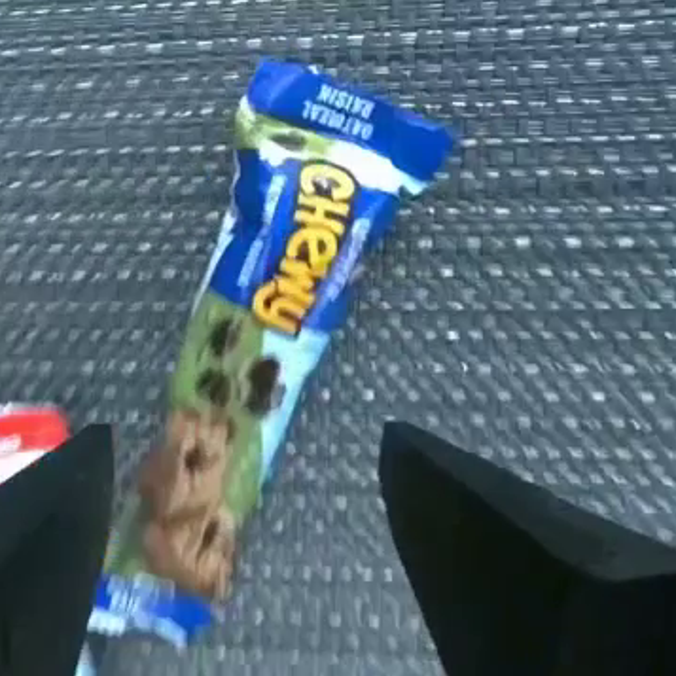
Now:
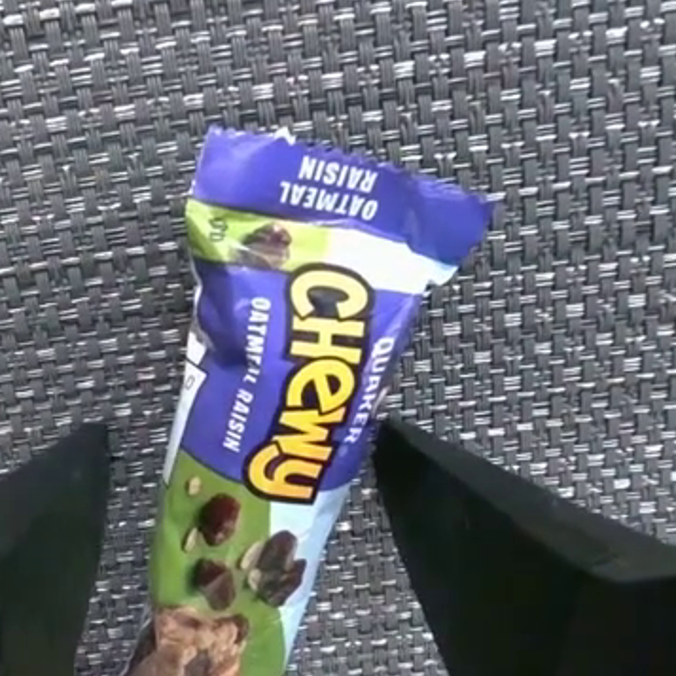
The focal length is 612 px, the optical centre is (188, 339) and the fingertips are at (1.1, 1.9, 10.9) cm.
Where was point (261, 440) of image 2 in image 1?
[265, 278]
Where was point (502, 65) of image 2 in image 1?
[482, 44]
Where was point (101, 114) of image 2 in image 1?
[188, 45]
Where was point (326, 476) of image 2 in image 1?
[309, 318]
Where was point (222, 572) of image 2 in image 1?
[221, 376]
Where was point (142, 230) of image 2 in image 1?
[204, 133]
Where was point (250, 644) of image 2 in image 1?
[236, 446]
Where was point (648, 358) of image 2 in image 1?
[580, 291]
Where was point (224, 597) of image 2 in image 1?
[219, 395]
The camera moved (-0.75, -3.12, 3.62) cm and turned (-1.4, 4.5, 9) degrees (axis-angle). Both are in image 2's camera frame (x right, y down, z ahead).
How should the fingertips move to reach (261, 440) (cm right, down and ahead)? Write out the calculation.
In image 1: (265, 278)
Lens distortion: small
Corrected for the turn = (265, 278) rotated by (1.4, -4.5, -9) degrees = (205, 256)
Parallax in y = 256 − 440 = -184 px
Pixels from centre = 256 − 339 = -83 px
Depth = (focal length × move down − pixels from centre × move ahead) ÷ parallax = (612 × (-3.12) − (-83) × 3.62) ÷ (-184) = (-1909.44 − (-300.46)) ÷ (-184) = -1608.98 ÷ (-184) = 8.7 cm
Right of the camera = (x − centre x) × depth ÷ focal length = (261 − 188) × 8.7 ÷ 612 = 1.0 cm
Down from the camera = (y − centre y) × depth ÷ focal length = (440 − 339) × 8.7 ÷ 612 = 1.4 cm
From the fingertips = (right, down, depth) − fingertips = (1.0, 1.4, 8.7) − (1.1, 1.9, 10.9) = (-0.1, -0.5, -2.2) cm
Would closing now pinch that exact spot? maybe
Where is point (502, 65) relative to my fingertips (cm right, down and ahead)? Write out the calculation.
In image 1: (482, 44)
Lens distortion: small
Corrected for the turn = (482, 44) rotated by (1.4, -4.5, -9) degrees = (379, -3)
Parallax in x = 379 − 502 = -123 px
Pixels from centre = 379 − 188 = 191 px
Depth = (focal length × move right − pixels from centre × move ahead) ÷ parallax = (612 × (-0.75) − 191 × 3.62) ÷ (-123) = (-459 − 691.42) ÷ (-123) = -1150.42 ÷ (-123) = 9.4 cm
Right of the camera = (x − centre x) × depth ÷ focal length = (502 − 188) × 9.4 ÷ 612 = 4.8 cm
Down from the camera = (y − centre y) × depth ÷ focal length = (65 − 339) × 9.4 ÷ 612 = -4.2 cm
From the fingertips = (right, down, depth) − fingertips = (4.8, -4.2, 9.4) − (1.1, 1.9, 10.9) = (3.7, -6.1, -1.5) cm
Would closing now pinch that exact spot? no
